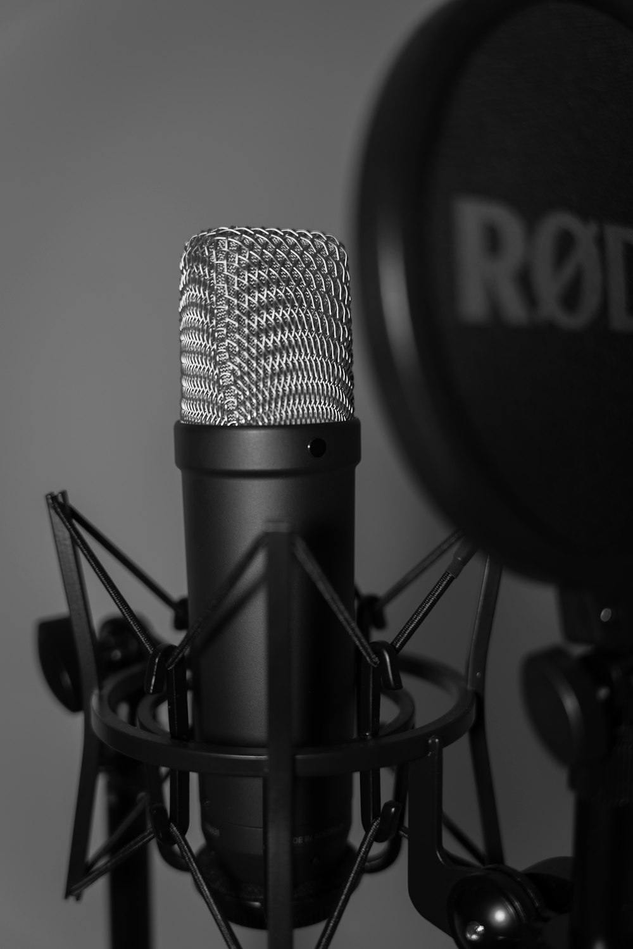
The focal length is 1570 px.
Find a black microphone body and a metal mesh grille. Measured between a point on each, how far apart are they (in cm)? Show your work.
Black microphone body: at (237, 636), depth ≈ 41.7 cm
Metal mesh grille: at (264, 328), depth ≈ 41.8 cm
Gap in the image plane ≈ 8.2 cm
Depth gap = 41.8 − 41.7 = 0.1 cm
Straight-line distance = √(gap in the image plane² + depth gap²) = √(8.2² + 0.1²) = 8.2 cm
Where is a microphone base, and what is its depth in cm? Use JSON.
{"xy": [254, 896], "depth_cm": 42.7}
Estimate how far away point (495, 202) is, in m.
0.331
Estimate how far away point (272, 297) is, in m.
0.419
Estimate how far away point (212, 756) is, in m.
0.392
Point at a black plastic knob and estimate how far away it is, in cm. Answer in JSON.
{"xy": [566, 706], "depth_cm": 33.7}
